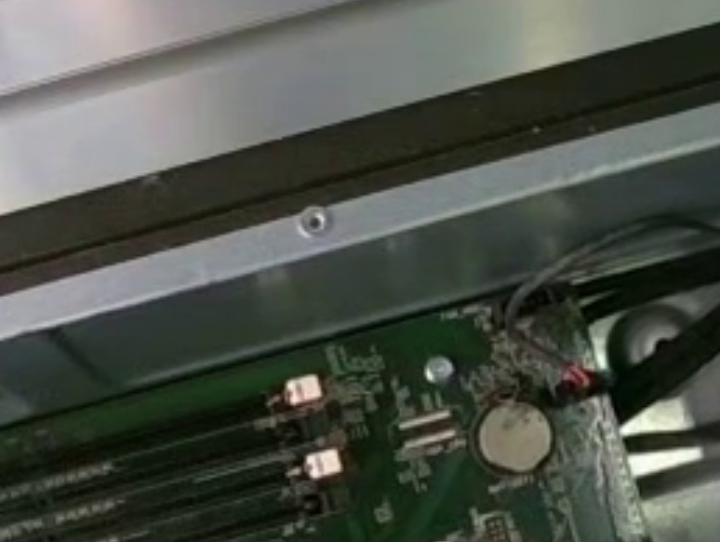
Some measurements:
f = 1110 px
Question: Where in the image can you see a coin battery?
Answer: column 514, row 434

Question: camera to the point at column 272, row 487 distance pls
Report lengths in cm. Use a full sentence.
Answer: The point at column 272, row 487 lies at roughly 30.3 cm from the camera.

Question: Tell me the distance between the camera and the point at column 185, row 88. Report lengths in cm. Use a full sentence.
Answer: In camera coordinates, the point at column 185, row 88 has a depth of 34.1 cm.

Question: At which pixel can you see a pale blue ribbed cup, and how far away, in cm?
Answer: This photo doesn't show any pale blue ribbed cup.

